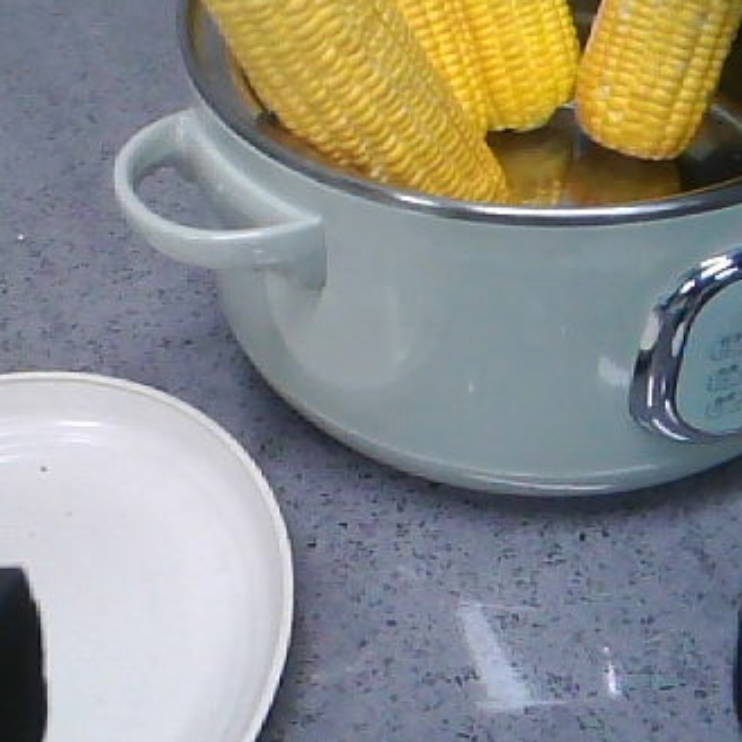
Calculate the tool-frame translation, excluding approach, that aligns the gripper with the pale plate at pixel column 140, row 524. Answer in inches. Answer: It's 3.2 inches to the left and 4.8 inches down in the gripper's frame.
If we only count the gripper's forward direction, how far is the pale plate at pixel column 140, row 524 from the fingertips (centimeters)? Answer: Approximately 23.0 centimeters.
